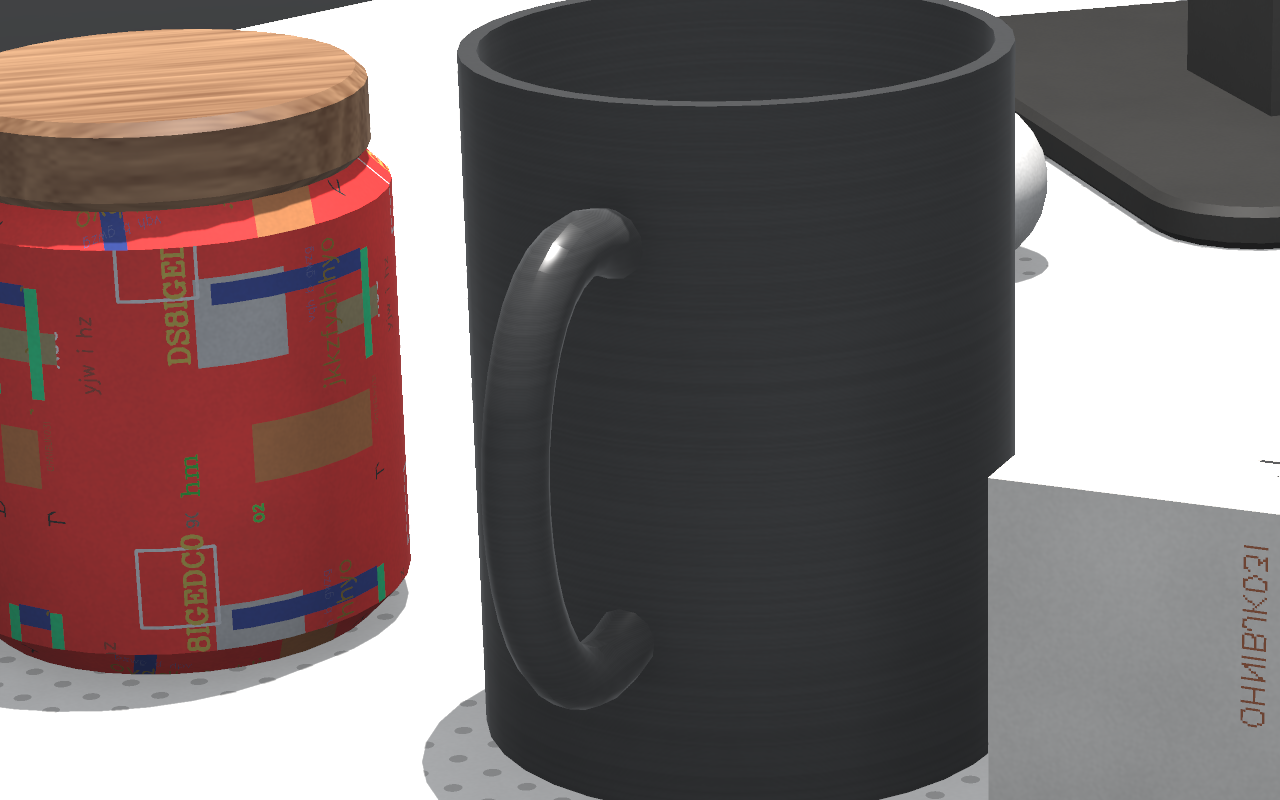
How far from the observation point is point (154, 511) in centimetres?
64.1

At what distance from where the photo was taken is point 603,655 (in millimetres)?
578

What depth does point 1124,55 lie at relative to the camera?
1.03 m

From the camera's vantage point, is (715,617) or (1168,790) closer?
(1168,790)

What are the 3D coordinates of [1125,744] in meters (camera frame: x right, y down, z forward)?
(0.065, 0.046, 0.521)

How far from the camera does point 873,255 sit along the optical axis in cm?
57.1

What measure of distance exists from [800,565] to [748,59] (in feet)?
0.33

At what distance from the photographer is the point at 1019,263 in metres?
0.88

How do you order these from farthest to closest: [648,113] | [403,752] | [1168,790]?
1. [403,752]
2. [648,113]
3. [1168,790]

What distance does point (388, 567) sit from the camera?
672mm

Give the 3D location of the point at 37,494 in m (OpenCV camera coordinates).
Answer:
(-0.101, 0.016, 0.645)

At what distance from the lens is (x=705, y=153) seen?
56.2cm

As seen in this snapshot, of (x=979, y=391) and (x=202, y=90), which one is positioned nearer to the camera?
(x=979, y=391)

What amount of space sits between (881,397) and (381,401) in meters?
0.12

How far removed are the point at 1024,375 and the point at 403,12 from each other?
0.41m

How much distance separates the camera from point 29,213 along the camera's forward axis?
0.64 meters

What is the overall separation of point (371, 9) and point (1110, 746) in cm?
68.1
